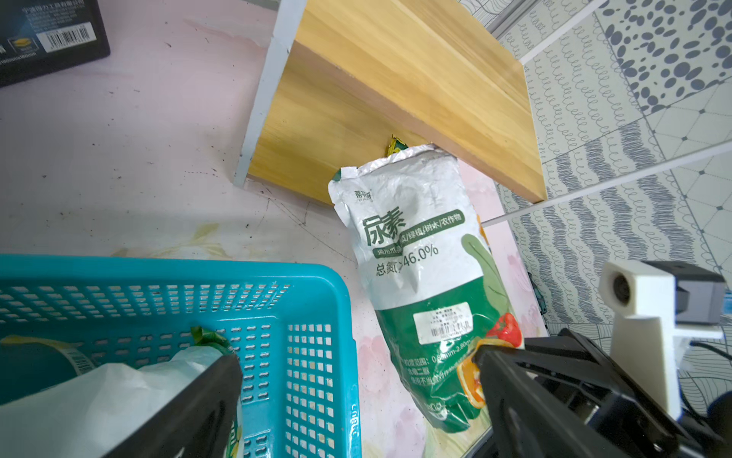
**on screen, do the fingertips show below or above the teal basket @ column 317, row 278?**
below

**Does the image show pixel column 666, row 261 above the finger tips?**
yes

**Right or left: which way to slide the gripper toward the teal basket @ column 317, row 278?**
left

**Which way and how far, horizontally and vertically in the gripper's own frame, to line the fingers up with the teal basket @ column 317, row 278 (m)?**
left by 0.039 m, then down by 0.057 m

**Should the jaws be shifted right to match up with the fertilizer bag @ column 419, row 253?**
yes

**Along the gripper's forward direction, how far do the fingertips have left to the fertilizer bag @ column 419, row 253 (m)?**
about 0.091 m

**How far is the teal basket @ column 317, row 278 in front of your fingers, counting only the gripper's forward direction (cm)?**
about 12.2 cm

